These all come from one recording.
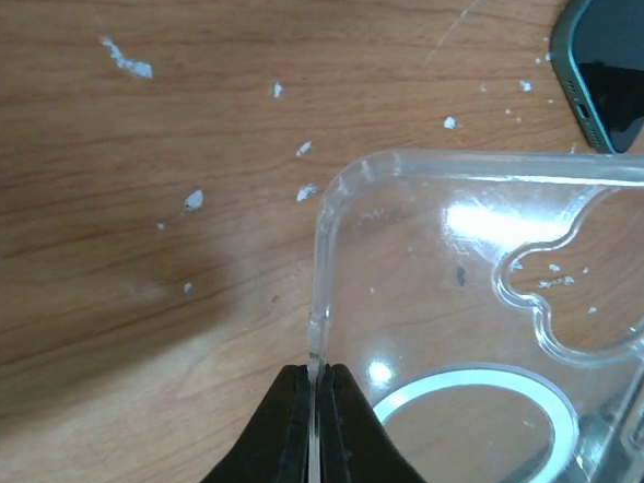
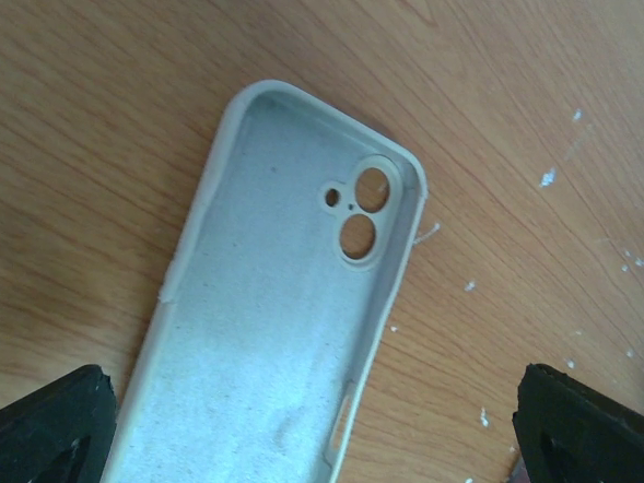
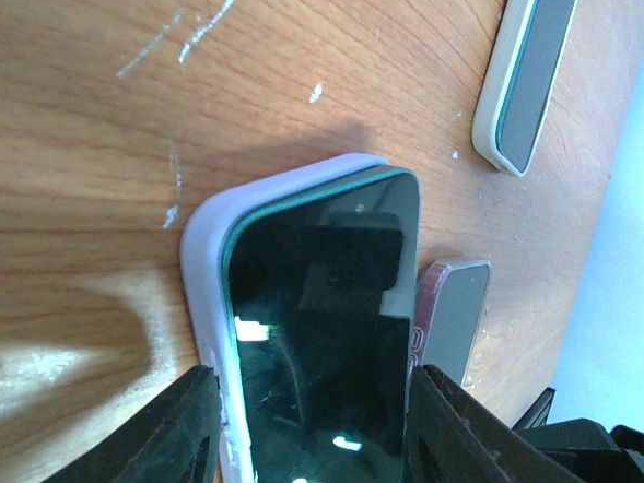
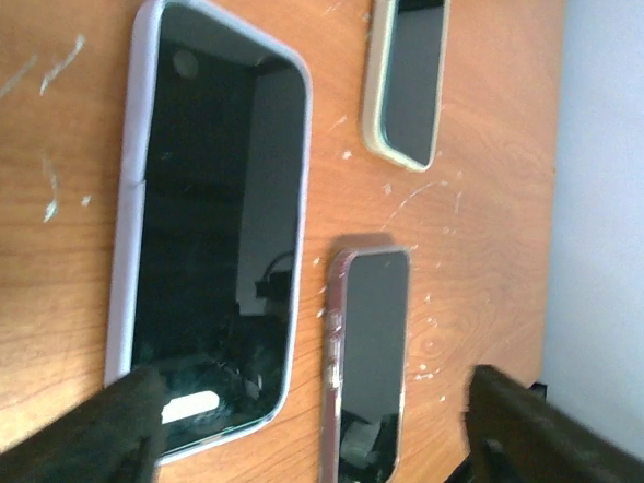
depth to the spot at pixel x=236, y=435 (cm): 16
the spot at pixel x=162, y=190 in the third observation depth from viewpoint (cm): 9
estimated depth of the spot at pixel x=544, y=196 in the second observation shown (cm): 21
